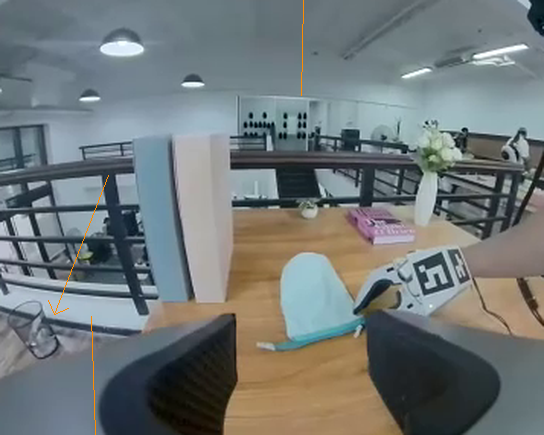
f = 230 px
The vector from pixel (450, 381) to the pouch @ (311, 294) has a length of 0.40 m.
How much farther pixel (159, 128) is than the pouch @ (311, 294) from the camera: 5.14 m.
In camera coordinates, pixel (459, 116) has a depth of 4.00 m.
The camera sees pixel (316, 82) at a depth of 5.16 m.
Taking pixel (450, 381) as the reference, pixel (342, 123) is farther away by 5.59 m.
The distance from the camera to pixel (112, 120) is 5.24 m.
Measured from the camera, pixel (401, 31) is 3.17 m away.
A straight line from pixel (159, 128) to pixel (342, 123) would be 4.83 m long.
